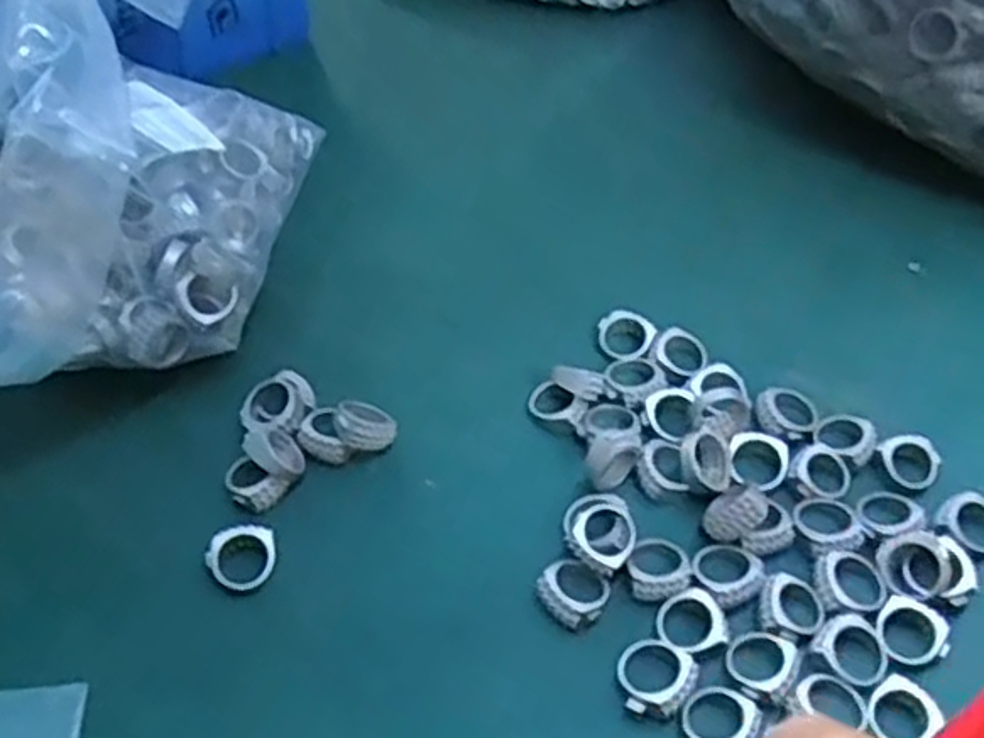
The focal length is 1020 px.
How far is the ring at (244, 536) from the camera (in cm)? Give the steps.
Edges: (204, 559), (277, 559)
True size ≈ 2.6 cm
Apparent size = 277 − 204 = 73 px
Distance = focal length × true size / apparent size = 1020 × 2.6 / 73 = 36.3 cm
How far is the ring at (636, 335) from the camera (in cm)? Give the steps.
Edges: (596, 332), (658, 332)
True size ≈ 2.7 cm
Apparent size = 658 − 596 = 62 px
Distance = focal length × true size / apparent size = 1020 × 2.7 / 62 = 44.4 cm
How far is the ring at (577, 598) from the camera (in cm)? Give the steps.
Edges: (539, 574), (602, 612)
True size ≈ 2.6 cm
Apparent size = √((602 − 539)² + (612 − 574)²) = 74 px
Distance = focal length × true size / apparent size = 1020 × 2.6 / 74 = 35.8 cm
